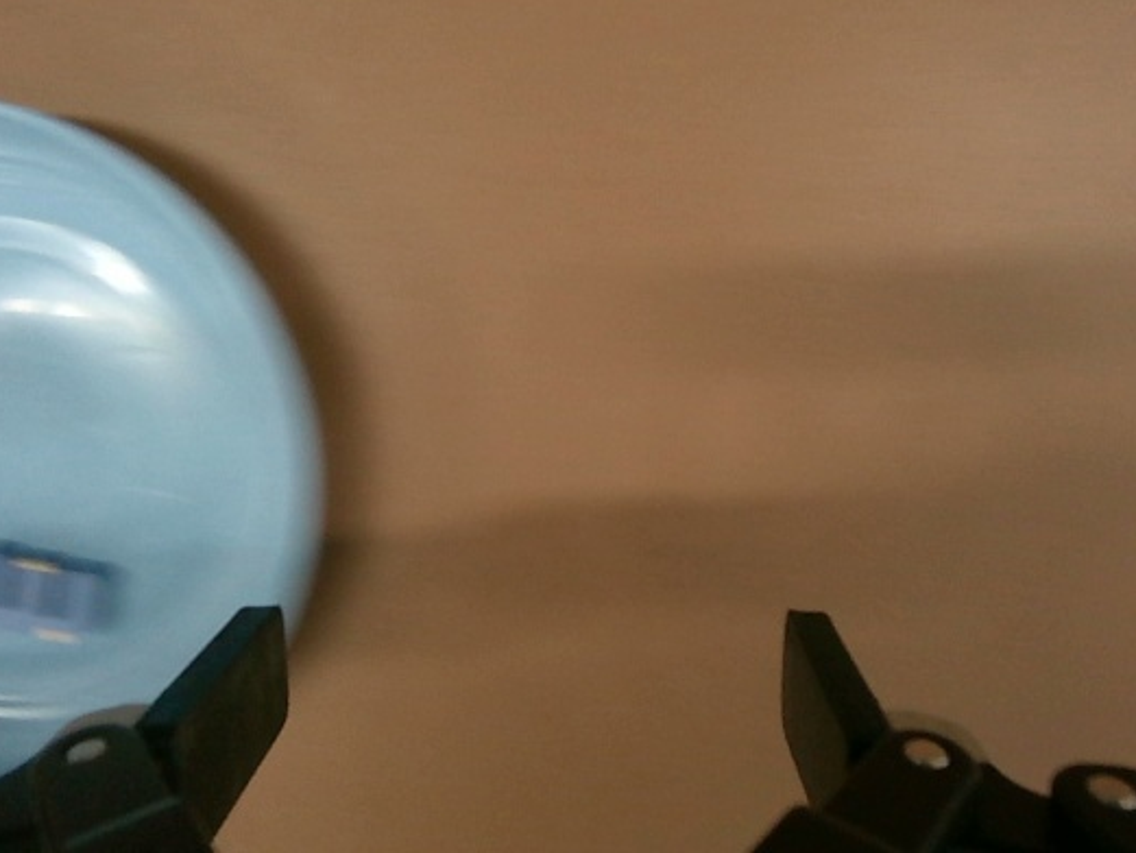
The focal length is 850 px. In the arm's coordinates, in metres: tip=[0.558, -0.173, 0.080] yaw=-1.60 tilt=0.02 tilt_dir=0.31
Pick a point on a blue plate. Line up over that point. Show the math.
Blue plate: at (103, 437)
Where the gripper would land: (554, 527)
Gap right in the image ≈ -0.131 m
Gap up in the image ≈ 0.030 m
Image right, in the arm's axes = (cos(yaw), sin(yaw)) = (cos(-1.60), sin(-1.60)) = (-0.029, -1.000)
Image up, in the arm's axes = (-sin(yaw), cos(yaw)) = (1.000, -0.029)
Move = gap right × image right + gap up × image up = -0.131 × (-0.029, -1.000) + 0.030 × (1.000, -0.029) = (0.034, 0.130) m
Goal = tip + move = (0.558, -0.173) + (0.034, 0.130) = (0.592, -0.043) m
Length of the move = √(0.034² + 0.130²) = 0.134 m
Lined up already (within 0.02 m)? 0.134 ≥ 0.02, so no
